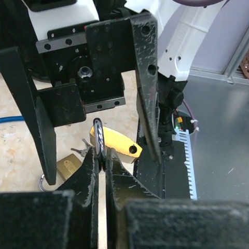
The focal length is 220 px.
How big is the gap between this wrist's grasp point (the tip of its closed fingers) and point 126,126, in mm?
444

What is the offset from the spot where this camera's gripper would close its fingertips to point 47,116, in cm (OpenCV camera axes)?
(-6.4, -2.7, 7.3)

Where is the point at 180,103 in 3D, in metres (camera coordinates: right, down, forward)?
(0.129, -0.049, 0.538)

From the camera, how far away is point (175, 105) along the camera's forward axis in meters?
0.53

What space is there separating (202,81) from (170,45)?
14.00 inches

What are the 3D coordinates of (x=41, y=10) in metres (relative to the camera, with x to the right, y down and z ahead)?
(-0.069, -0.096, 0.181)

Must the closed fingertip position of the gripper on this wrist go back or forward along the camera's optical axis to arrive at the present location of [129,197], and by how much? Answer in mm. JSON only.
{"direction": "back", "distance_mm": 74}

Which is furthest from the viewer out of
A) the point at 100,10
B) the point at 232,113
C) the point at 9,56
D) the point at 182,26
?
the point at 232,113

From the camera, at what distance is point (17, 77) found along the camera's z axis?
0.18 meters

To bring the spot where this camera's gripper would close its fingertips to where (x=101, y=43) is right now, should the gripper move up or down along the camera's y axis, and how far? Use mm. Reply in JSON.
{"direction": "up", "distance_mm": 92}

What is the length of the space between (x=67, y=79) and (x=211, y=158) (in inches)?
17.36

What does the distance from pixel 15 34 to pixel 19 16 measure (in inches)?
2.00

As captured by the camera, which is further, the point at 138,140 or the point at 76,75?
the point at 138,140

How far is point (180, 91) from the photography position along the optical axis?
0.51 m

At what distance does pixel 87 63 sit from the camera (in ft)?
0.73

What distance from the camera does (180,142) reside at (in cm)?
57.2

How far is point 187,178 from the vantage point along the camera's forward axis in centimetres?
50.1

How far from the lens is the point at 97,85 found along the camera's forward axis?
0.24 m

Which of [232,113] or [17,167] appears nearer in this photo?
[17,167]

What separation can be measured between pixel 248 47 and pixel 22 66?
0.79 m

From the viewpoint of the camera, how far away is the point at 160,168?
0.51 metres

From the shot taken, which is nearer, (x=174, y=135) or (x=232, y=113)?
(x=174, y=135)

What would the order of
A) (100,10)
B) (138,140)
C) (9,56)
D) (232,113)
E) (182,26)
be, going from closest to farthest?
(9,56)
(100,10)
(182,26)
(138,140)
(232,113)

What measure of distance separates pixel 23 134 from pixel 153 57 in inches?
16.92

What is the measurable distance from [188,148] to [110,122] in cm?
20.7

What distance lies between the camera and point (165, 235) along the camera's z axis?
0.103 feet

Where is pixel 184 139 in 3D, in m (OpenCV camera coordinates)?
(0.150, 0.037, 0.584)
